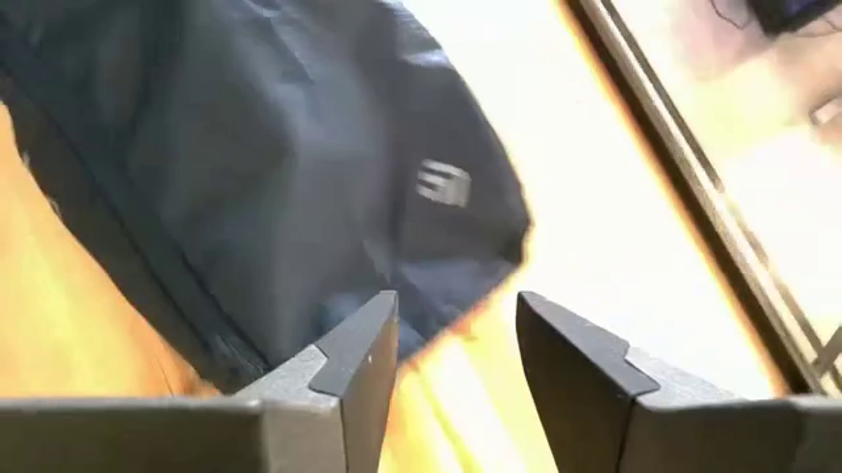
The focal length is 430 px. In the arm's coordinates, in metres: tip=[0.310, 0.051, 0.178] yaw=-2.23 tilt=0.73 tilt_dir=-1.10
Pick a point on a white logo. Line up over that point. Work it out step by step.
White logo: pixel (442, 185)
Where the gripper would land: (332, 344)
Error right in the picture ≈ 0.047 m
Error up in the picture ≈ 0.090 m
Picture right, in the arm's axes = (cos(yaw), sin(yaw)) = (cos(-2.23), sin(-2.23)) = (-0.612, -0.790)
Picture up, in the arm's axes = (-sin(yaw), cos(yaw)) = (0.790, -0.612)
Move = error right × picture right + error up × picture up = 0.047 × (-0.612, -0.790) + 0.090 × (0.790, -0.612) = (0.042, -0.092) m
Goal = tip + move = (0.310, 0.051) + (0.042, -0.092) = (0.352, -0.041) m
Length of the move = √(0.042² + (-0.092)²) = 0.101 m
Already lined up (within 0.02 m)? 0.101 ≥ 0.02, so no
